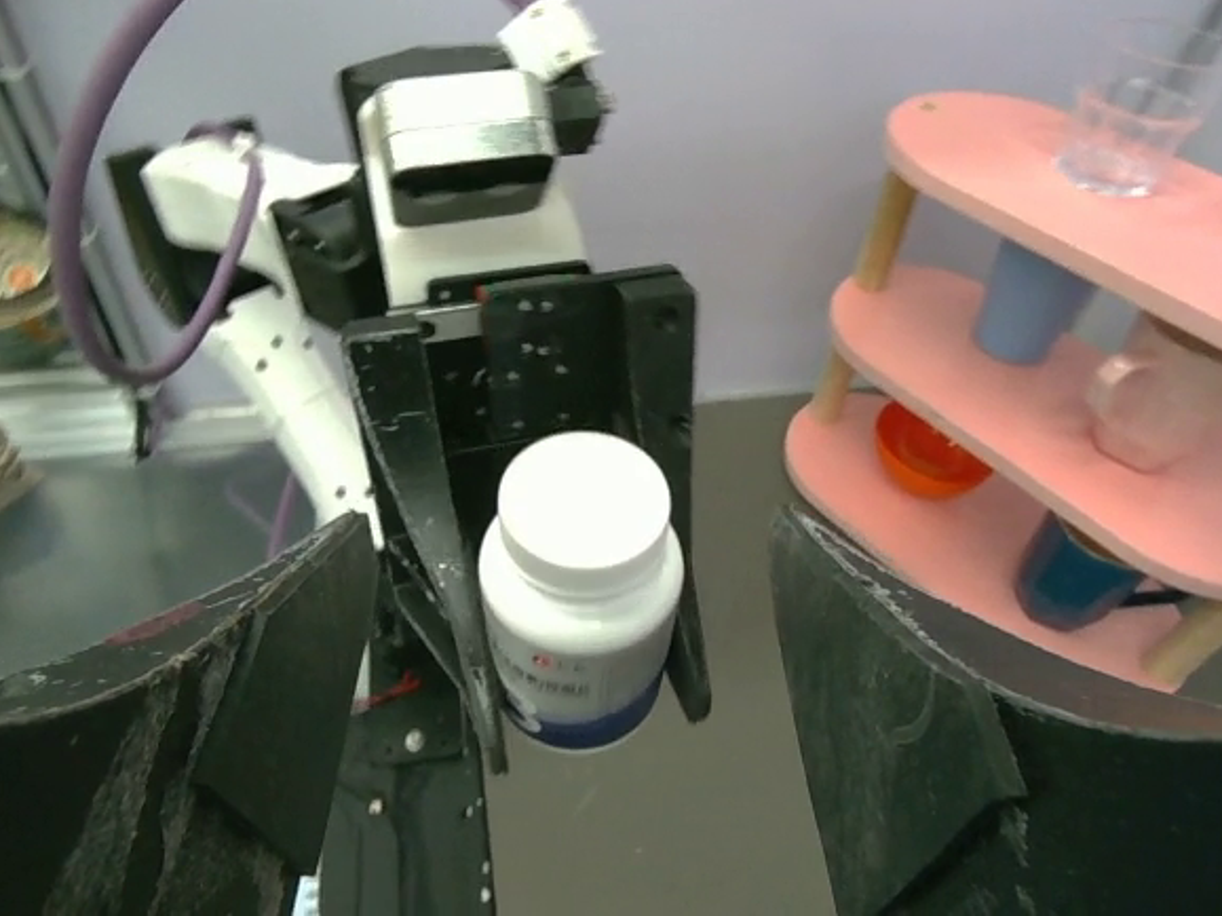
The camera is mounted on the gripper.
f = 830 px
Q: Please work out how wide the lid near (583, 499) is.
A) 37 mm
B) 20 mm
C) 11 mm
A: A
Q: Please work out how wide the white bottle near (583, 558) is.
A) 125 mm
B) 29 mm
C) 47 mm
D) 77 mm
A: C
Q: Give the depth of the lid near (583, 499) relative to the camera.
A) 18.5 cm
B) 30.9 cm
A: A
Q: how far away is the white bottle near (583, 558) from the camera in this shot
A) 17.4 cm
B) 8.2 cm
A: A
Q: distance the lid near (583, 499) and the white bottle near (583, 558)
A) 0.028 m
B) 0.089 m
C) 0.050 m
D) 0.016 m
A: D
